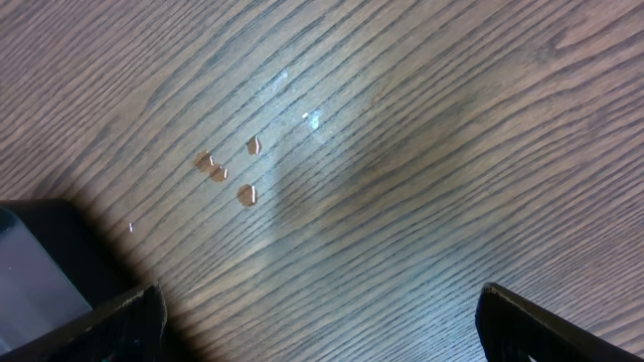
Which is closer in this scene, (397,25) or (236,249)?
(397,25)

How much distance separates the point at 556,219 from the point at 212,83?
0.727 feet

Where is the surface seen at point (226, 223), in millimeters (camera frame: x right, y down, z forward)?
(-59, 28, 209)

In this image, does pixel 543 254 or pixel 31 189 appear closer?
pixel 543 254

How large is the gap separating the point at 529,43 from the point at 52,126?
0.965 ft

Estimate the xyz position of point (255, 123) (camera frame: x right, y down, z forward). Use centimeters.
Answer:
(-3.9, -3.4, 19.8)

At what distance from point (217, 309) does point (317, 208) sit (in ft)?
0.321

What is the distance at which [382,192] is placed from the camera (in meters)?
0.198

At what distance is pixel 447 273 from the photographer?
20.3cm

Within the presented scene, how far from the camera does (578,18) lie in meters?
0.176

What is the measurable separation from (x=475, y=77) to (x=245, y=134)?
138mm

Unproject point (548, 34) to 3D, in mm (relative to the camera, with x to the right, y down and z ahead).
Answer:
(127, -80, 179)

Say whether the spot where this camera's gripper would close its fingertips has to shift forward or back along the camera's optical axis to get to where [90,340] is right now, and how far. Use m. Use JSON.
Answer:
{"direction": "back", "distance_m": 0.029}

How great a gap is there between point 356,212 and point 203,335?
13.6cm

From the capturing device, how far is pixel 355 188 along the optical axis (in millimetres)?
199

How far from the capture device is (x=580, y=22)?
0.177 meters

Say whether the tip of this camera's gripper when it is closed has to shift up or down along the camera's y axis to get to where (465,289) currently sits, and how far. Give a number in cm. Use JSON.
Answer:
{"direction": "down", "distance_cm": 3.4}

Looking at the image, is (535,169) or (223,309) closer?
(535,169)

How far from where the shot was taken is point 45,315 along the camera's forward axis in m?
0.227

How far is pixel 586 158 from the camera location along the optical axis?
186 millimetres

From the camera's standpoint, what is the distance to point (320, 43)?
189 millimetres

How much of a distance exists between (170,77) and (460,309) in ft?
0.758

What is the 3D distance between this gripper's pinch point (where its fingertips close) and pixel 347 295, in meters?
0.123

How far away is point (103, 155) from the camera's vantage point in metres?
0.210

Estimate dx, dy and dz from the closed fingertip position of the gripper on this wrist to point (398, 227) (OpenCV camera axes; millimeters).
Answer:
(49, -5, 106)
